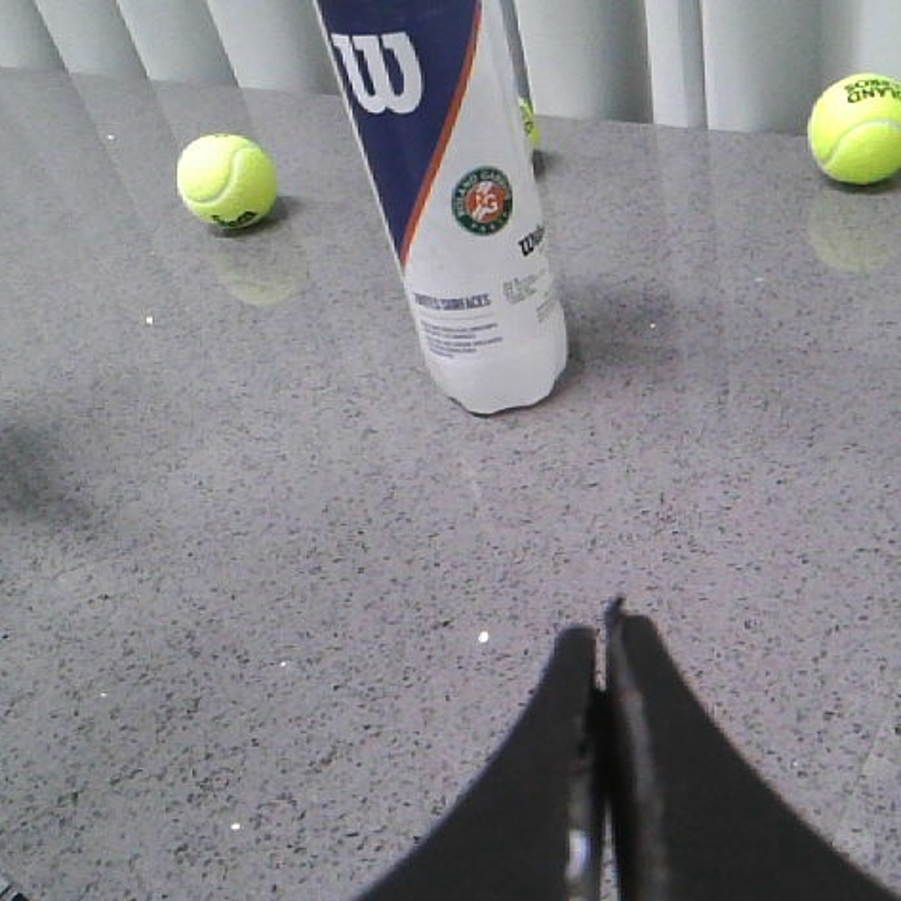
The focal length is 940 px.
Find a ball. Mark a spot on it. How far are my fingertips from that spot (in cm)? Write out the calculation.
Where the fingertips would meet: at (614, 692), depth ≈ 11.7 cm
Ball: at (865, 122), depth ≈ 57.5 cm
Forward = object depth - fingertip depth = 57.5 - 11.7 = 45.8 cm
Right of the fingertips ≈ 16.5 cm
Down from the fingertips ≈ -22.2 cm
Distance = √(forward² + right² + down²) = √(45.8² + 16.5² + (-22.2)²) = 53.5 cm
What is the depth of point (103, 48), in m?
1.081
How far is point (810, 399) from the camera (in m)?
0.451
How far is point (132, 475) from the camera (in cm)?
47.6
